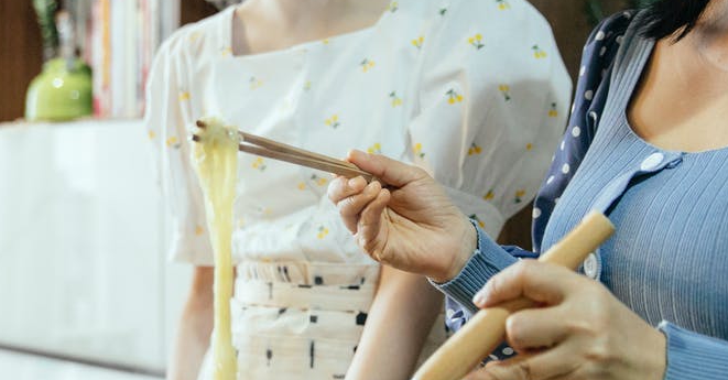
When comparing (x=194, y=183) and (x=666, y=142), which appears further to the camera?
(x=194, y=183)

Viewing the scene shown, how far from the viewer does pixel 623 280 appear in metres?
1.04

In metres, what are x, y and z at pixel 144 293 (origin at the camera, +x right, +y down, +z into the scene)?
(-0.44, 0.21, 2.51)

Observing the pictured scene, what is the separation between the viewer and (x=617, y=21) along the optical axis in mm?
1243

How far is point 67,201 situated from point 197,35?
1.07 meters

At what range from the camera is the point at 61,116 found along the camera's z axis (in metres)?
2.74

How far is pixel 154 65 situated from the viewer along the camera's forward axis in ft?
5.93

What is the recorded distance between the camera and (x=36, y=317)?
2.78m

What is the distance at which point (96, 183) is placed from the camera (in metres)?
2.63

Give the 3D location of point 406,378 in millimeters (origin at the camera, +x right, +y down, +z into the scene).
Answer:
(51, 225, 1497)

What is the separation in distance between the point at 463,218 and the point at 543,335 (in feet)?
1.17

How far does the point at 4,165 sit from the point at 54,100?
0.77 feet

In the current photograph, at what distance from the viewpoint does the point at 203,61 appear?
1.74m

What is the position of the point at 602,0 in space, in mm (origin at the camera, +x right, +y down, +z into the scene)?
(386, -306, 2084)

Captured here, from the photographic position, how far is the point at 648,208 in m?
1.03

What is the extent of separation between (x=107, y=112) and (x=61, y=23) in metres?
0.28

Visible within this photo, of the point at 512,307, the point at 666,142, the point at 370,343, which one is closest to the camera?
the point at 512,307

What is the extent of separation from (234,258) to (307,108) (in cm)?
22

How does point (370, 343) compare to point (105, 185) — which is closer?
point (370, 343)

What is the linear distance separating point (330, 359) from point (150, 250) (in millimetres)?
1011

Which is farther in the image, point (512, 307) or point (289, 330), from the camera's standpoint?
point (289, 330)

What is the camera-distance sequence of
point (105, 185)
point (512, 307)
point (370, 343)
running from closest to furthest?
1. point (512, 307)
2. point (370, 343)
3. point (105, 185)

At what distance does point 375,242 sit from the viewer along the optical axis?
1.08 m
